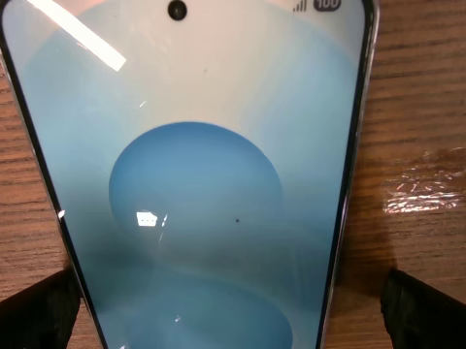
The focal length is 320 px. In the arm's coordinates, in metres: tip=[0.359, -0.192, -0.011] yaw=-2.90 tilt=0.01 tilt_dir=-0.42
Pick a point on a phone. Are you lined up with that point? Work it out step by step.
Phone: pixel (190, 97)
Where the gripper would land: (230, 286)
Gap right in the picture ~ -0.010 m
Gap up in the picture ~ 0.057 m
Picture right, in the arm's axes = (cos(yaw), sin(yaw)) = (cos(-2.90), sin(-2.90)) = (-0.971, -0.239)
Picture up, in the arm's axes = (-sin(yaw), cos(yaw)) = (0.239, -0.971)
Move = gap right * picture right + gap up * picture up = -0.010 * (-0.971, -0.239) + 0.057 * (0.239, -0.971) = (0.023, -0.053) m
New position = tip + move = (0.359, -0.192) + (0.023, -0.053) = (0.382, -0.245) m
Distance to move = sqrt(0.023**2 + (-0.053)**2) = 0.058 m
Lined up (within 0.02 m)? 0.058 >= 0.02, so no
